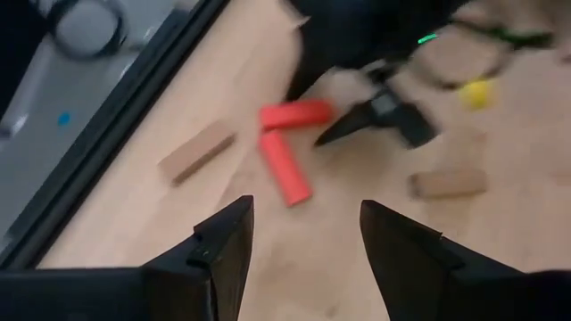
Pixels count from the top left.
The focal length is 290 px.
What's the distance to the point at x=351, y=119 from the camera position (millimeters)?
Its depth is about 254 mm.
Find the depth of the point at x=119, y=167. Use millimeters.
Roughly 280 mm from the viewpoint.
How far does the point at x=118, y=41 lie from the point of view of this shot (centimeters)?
That's 126.8 cm.
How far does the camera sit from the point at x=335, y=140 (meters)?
It's roughly 0.308 m from the lens.
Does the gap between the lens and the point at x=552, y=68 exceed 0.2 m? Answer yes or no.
yes
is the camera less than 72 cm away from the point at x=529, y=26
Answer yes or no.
yes
